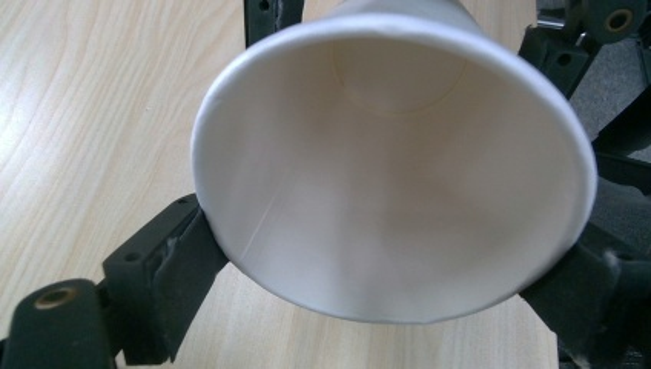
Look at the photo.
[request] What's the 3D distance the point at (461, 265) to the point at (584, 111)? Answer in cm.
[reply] 112.9 centimeters
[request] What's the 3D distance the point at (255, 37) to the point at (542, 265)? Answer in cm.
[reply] 8.6 centimeters
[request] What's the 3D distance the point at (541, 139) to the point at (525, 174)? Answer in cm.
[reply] 1.1 centimeters
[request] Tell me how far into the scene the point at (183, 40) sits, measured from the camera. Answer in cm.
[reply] 25.4 centimeters
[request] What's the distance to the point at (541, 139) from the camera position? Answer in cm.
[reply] 6.6 centimeters
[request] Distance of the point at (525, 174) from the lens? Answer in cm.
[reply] 7.4 centimeters
